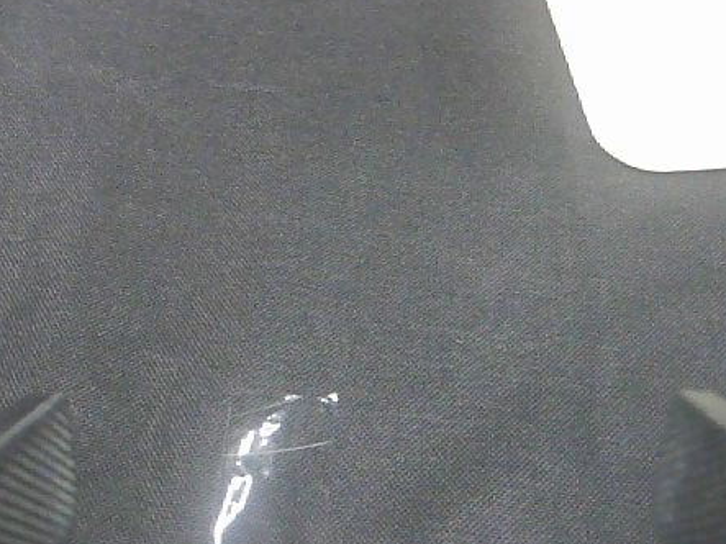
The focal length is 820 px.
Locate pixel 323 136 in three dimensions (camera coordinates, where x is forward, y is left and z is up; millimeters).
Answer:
(427, 21, 71)

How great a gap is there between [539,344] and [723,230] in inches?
4.62

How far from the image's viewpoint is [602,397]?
358 millimetres

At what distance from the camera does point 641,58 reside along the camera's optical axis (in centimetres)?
46.4

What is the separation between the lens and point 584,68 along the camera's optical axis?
1.503 ft

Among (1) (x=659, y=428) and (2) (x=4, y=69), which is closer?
(1) (x=659, y=428)

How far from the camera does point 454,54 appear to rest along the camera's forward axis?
0.461 meters

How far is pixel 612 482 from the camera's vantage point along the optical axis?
0.340m

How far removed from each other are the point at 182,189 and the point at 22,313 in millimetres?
94

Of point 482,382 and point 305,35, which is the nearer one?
point 482,382

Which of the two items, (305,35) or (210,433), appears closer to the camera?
(210,433)

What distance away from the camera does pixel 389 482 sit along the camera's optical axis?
336 millimetres

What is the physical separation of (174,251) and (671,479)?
30.1cm

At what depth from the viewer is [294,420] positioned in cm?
34.7

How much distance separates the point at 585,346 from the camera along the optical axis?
1.215ft

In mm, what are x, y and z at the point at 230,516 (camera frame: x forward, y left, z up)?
(327, 52, -96)

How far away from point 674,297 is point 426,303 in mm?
116

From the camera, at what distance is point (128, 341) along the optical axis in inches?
14.27

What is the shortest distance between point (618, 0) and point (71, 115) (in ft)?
1.055

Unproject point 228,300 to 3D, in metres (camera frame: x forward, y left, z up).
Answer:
(0.375, 0.061, -0.013)

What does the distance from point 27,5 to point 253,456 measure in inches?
11.76
